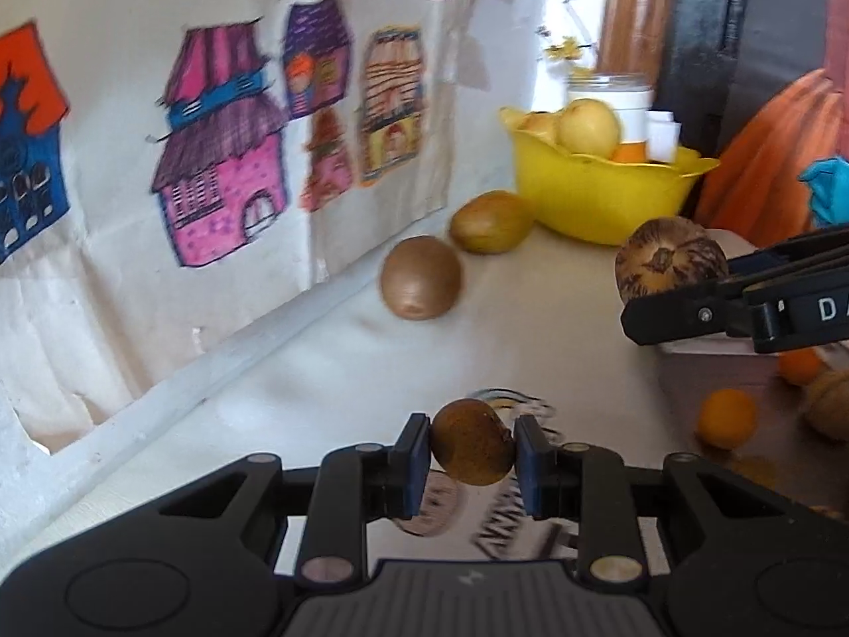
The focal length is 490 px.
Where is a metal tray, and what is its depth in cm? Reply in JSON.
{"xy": [792, 438], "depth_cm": 25.9}
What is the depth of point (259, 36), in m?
0.19
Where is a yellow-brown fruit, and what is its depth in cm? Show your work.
Pixel: (492, 221)
Edge pixels: (469, 201), (516, 248)
Span in pixels = √((516 − 469)² + (248 − 201)²) = 66 px
True span ≈ 5.7 cm
Distance = focal length × true span ÷ span in pixels = 490 × 5.7 ÷ 66 = 42.3 cm
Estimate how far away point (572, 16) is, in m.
0.48
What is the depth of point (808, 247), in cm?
18.0
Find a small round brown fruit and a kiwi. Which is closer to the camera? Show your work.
Small round brown fruit: pixel (472, 443), depth ≈ 14.0 cm
Kiwi: pixel (421, 277), depth ≈ 30.9 cm
Compare the depths: 14.0 < 30.9
Closer to the camera: small round brown fruit
